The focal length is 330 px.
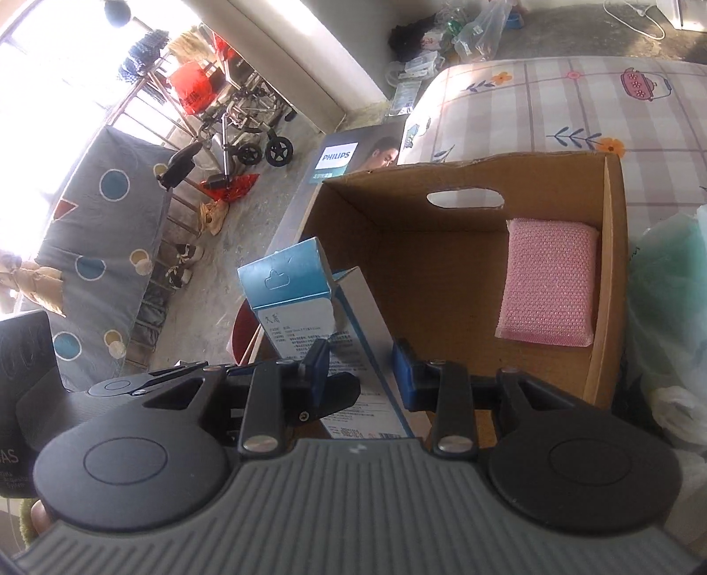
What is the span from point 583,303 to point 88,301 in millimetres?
2438

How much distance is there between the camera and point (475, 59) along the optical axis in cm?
117.4

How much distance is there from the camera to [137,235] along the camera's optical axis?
1.876 m

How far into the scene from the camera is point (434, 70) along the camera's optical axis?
130.1 centimetres

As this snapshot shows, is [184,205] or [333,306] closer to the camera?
[333,306]

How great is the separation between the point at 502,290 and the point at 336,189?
0.740ft

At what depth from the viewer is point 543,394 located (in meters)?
0.071

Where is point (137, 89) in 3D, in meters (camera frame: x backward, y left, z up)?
(-1.664, 1.546, 1.261)

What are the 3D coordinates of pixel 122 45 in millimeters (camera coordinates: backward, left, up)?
(-1469, 1681, 1602)

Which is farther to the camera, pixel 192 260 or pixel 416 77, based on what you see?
pixel 192 260

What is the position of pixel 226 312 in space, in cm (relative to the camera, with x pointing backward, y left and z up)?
(-157.6, 67.2, -21.2)

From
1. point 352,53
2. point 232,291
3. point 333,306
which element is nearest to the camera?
point 333,306

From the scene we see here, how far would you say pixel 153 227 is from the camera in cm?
196.3

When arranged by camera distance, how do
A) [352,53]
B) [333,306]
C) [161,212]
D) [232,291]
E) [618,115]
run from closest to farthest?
[333,306] < [618,115] < [352,53] < [232,291] < [161,212]

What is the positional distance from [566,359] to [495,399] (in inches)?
8.95

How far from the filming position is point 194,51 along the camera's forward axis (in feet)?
5.901

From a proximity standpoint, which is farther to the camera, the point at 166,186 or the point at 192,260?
the point at 192,260

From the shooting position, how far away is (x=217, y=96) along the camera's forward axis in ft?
5.377

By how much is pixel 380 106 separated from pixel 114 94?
1.929m

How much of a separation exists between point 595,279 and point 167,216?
2.430 m

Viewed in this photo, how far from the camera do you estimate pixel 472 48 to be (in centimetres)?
115.0

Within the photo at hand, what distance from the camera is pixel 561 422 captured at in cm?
5.7

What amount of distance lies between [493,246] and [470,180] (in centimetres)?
8.3
